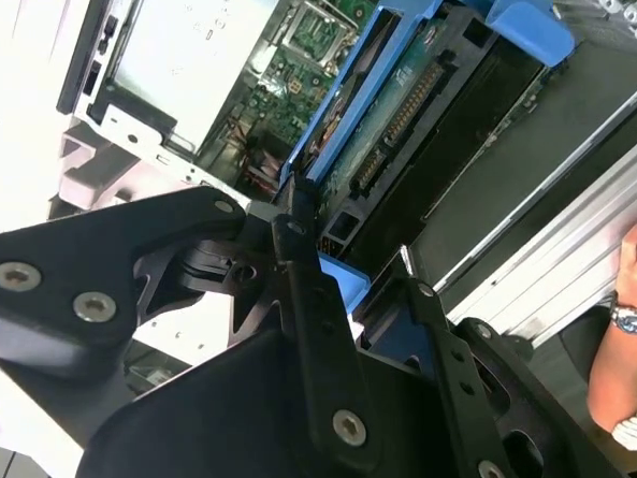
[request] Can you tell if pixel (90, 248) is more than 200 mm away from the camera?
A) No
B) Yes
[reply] A) No
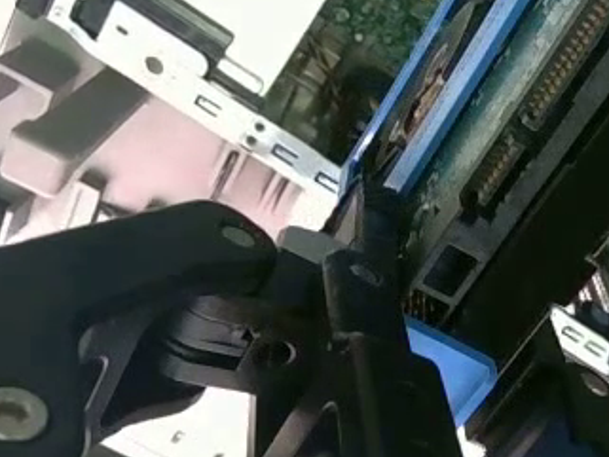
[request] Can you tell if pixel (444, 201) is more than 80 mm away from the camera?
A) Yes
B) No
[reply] A) Yes
